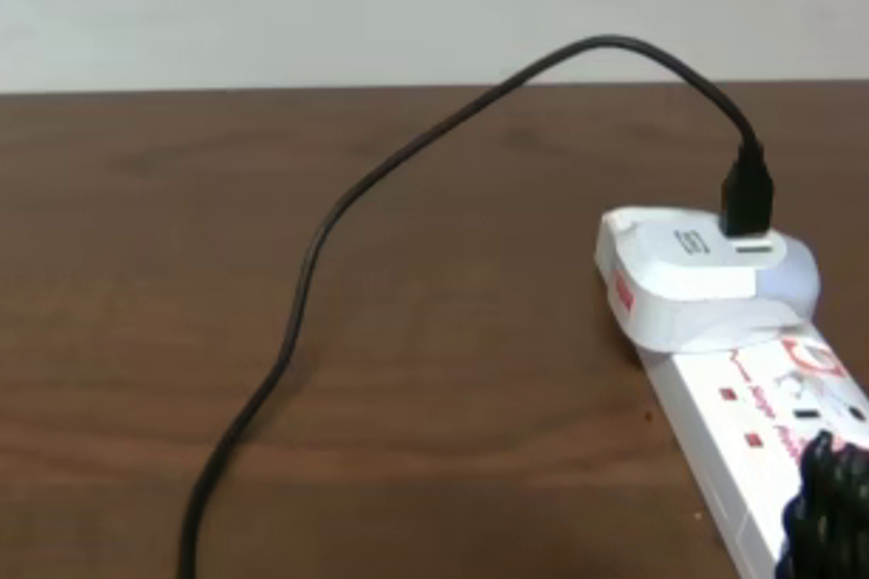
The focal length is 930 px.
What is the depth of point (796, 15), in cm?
58.9
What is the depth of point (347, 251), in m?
0.448
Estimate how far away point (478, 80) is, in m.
0.617
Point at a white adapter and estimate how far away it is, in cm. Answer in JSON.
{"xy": [711, 296], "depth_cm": 32.4}
